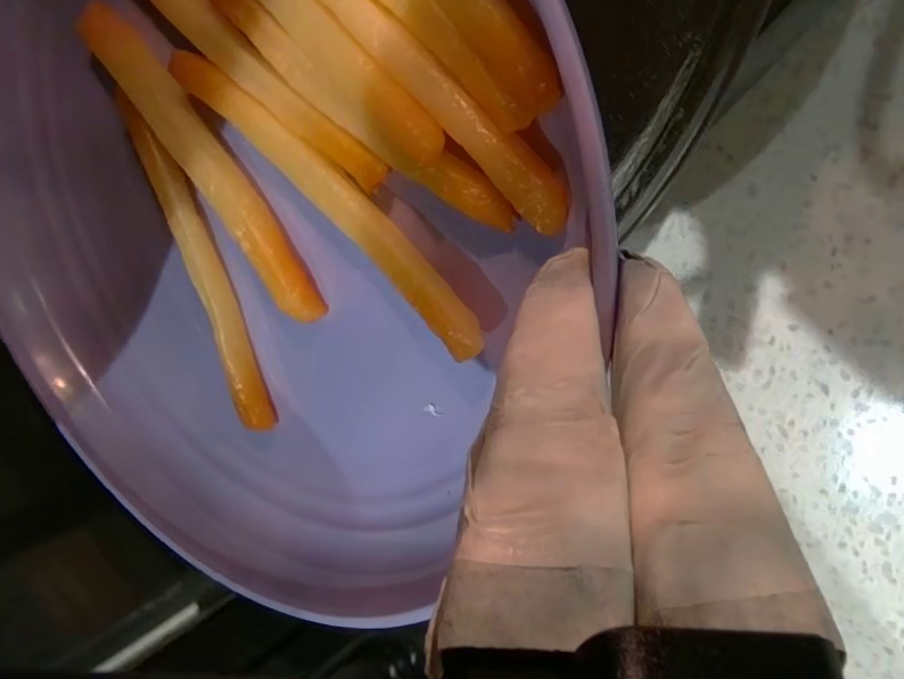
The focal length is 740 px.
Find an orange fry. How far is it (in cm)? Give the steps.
Location: (120, 49)
Edge pixels: (89, 5), (318, 317)
Apparent span = sqrt((318 - 89)**2 + (317 - 5)**2) = 387 px
Real span ~ 8.8 cm
Distance from the camera = focal length * real span / apparent span = 740 * 8.8 / 387 = 16.8 cm
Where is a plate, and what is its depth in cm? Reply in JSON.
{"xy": [306, 507], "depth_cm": 18.0}
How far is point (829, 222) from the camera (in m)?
0.19
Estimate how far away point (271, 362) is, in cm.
18.3
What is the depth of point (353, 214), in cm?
14.6
